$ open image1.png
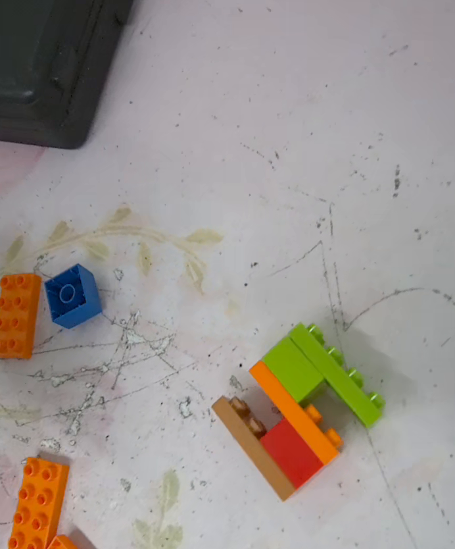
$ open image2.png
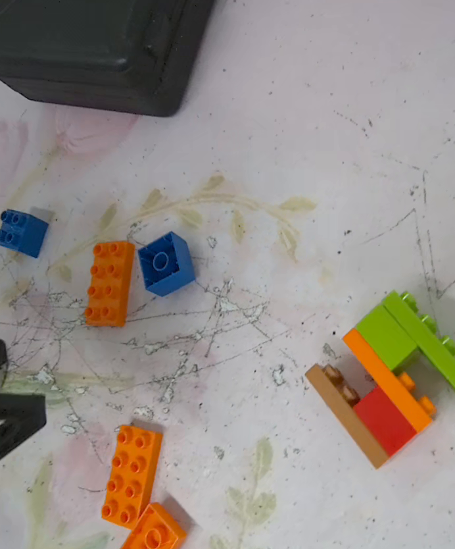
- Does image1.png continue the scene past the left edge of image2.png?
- No.
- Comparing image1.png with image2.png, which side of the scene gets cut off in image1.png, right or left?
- Left.
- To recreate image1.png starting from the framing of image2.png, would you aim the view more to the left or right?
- Right.
